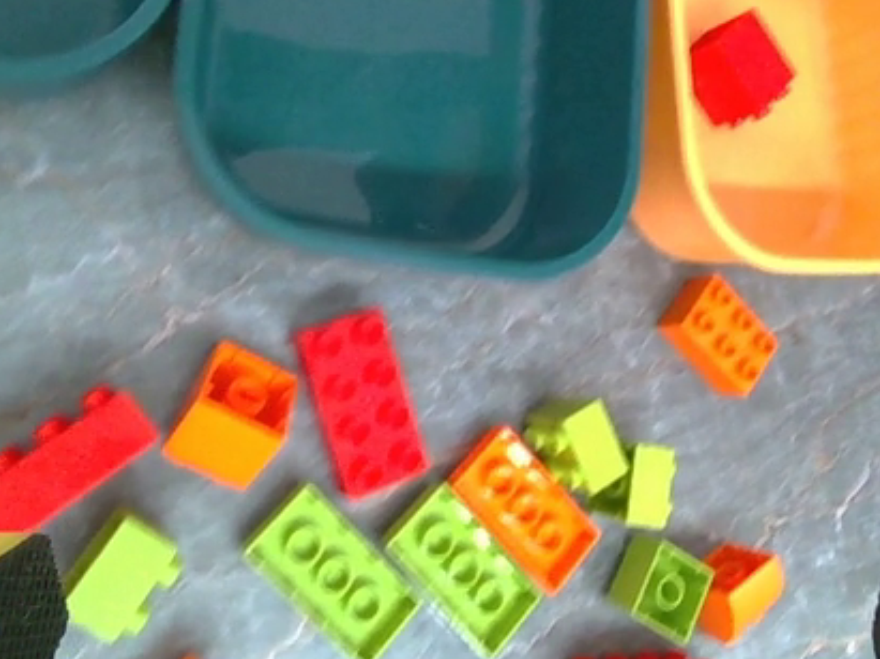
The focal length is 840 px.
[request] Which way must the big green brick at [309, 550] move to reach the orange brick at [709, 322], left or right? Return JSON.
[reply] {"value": "right"}
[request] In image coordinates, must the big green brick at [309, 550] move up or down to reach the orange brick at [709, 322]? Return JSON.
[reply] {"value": "up"}
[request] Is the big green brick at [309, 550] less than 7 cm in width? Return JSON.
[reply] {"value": true}
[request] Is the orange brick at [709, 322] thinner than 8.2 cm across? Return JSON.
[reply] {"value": true}
